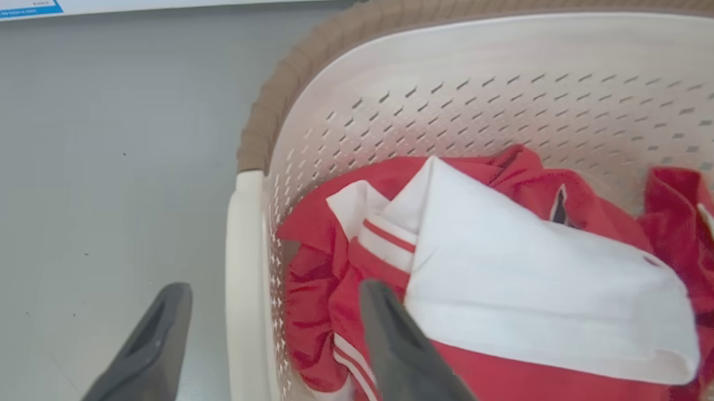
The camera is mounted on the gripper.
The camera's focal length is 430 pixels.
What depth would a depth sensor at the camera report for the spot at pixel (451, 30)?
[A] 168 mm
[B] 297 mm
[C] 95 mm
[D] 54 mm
A
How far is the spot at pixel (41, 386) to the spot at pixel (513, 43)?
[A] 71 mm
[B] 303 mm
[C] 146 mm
B
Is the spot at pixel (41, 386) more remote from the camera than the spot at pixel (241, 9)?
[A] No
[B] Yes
A
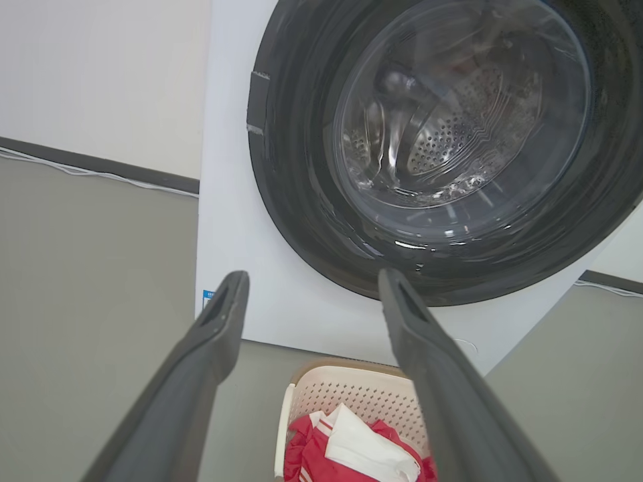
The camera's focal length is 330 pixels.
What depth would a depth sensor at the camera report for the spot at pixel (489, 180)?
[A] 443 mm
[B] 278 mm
A
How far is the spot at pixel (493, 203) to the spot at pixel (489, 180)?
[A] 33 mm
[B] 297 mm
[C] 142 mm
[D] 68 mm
A
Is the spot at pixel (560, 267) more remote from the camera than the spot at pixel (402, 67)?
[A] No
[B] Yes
B
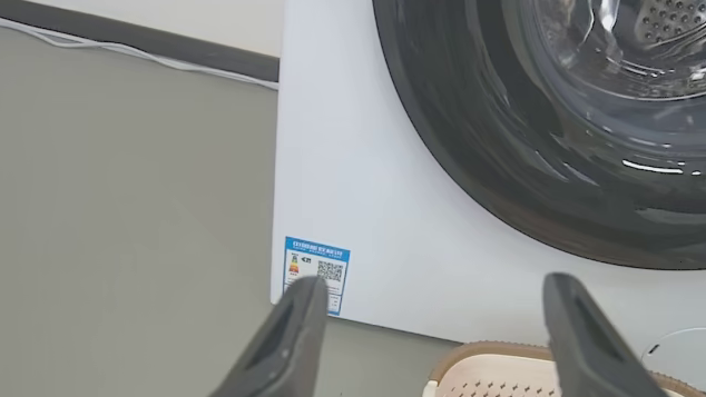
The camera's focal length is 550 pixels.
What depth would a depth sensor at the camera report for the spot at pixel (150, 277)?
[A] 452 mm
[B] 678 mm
B
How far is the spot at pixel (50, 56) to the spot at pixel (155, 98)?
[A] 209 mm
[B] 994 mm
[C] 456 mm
A
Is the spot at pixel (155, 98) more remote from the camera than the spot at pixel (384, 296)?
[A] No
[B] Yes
B
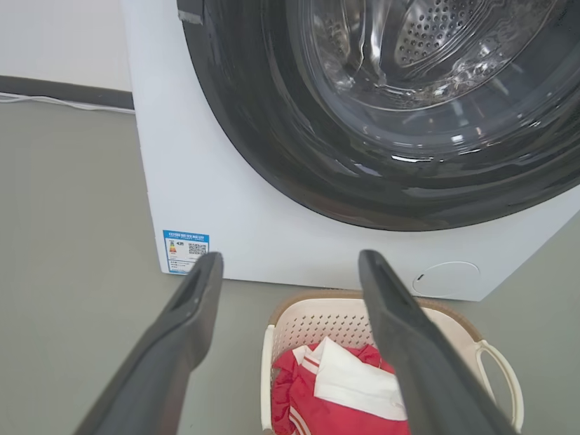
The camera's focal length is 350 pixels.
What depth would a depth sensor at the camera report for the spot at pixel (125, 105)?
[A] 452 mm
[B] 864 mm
B
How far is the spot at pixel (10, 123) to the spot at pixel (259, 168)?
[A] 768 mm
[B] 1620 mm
A
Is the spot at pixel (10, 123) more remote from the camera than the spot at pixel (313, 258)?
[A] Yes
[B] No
A
